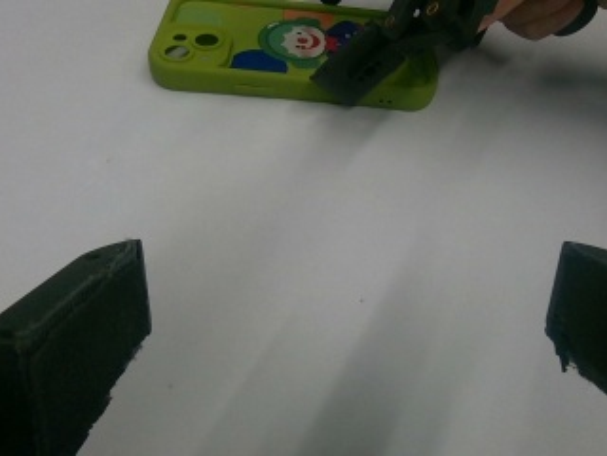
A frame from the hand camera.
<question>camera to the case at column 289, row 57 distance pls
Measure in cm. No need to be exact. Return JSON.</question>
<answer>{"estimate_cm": 22}</answer>
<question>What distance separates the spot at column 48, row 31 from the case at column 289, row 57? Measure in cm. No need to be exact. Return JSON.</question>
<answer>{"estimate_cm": 14}</answer>
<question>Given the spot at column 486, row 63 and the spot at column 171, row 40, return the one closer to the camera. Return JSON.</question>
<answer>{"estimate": "spot at column 171, row 40"}</answer>
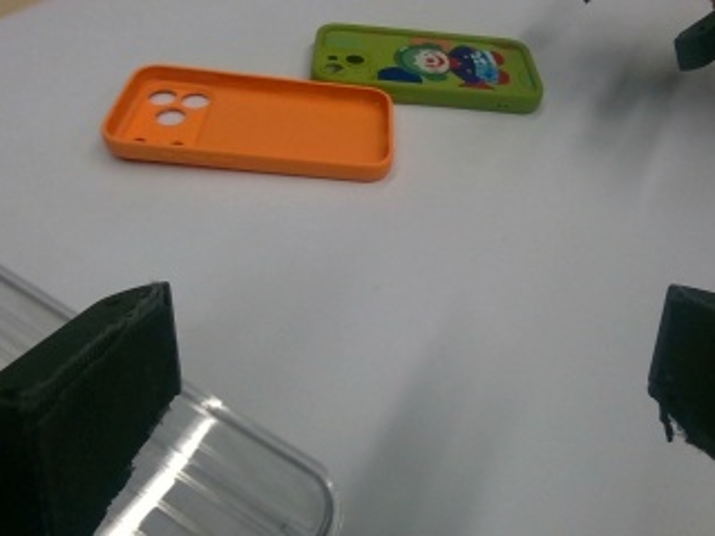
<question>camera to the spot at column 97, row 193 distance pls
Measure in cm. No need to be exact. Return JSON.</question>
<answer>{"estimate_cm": 24}</answer>
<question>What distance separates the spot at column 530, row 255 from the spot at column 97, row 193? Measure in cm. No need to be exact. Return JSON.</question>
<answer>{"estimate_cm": 22}</answer>
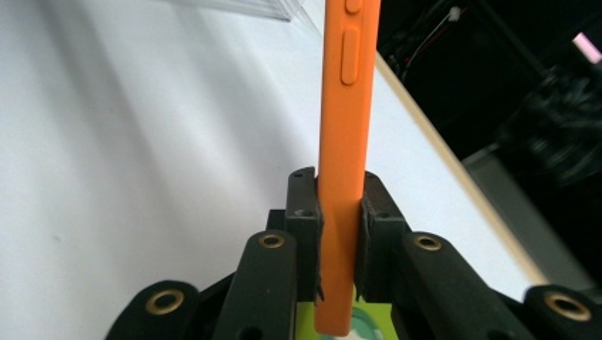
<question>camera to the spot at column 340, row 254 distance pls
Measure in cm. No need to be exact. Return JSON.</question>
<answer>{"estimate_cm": 8}</answer>
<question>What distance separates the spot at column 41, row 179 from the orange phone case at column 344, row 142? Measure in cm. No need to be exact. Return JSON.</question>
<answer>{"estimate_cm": 13}</answer>
